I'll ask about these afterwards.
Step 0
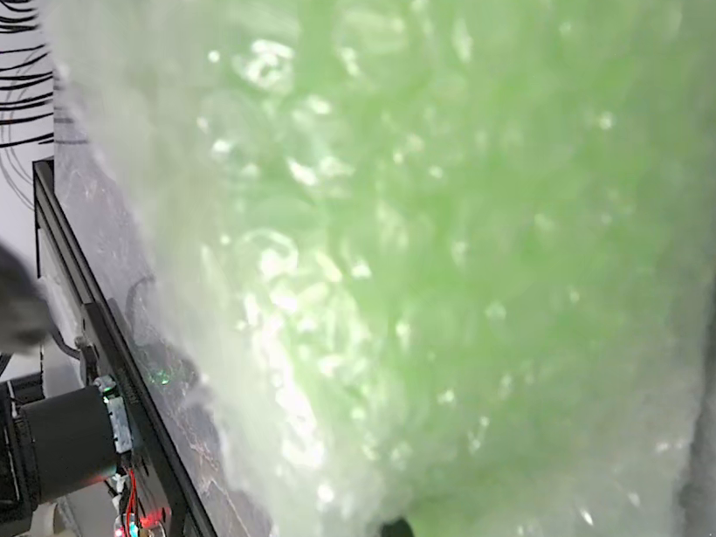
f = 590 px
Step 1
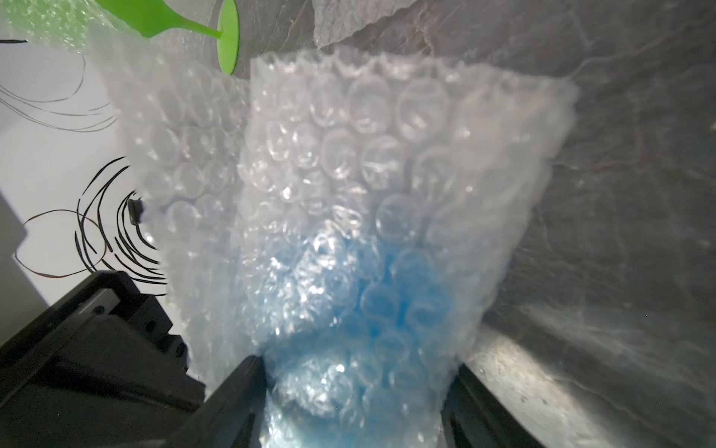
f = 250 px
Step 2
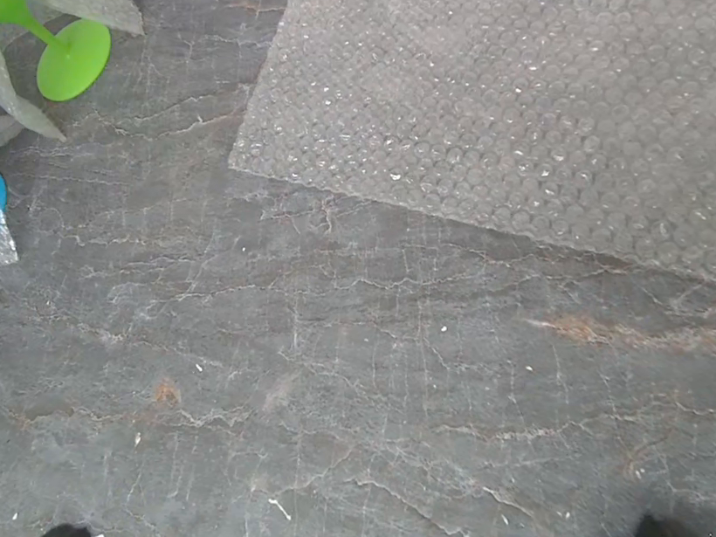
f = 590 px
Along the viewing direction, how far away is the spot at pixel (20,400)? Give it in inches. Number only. 15.8
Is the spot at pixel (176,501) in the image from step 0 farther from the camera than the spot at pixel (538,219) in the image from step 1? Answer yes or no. Yes.
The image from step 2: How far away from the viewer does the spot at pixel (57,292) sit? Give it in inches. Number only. 16.4
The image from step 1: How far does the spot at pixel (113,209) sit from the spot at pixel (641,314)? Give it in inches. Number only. 28.4
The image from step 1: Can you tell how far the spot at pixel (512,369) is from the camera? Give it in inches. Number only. 4.1
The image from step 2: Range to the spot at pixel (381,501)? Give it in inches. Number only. 12.0
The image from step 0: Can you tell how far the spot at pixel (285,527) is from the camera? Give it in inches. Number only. 3.3
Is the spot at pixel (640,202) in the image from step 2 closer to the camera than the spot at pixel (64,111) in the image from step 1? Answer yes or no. Yes.
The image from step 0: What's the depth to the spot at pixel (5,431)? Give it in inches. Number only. 14.8
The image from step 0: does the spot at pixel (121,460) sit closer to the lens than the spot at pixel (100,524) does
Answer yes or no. Yes.
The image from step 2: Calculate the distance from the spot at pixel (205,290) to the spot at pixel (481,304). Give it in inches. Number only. 6.8
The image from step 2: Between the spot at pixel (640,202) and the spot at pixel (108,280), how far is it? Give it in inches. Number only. 13.2
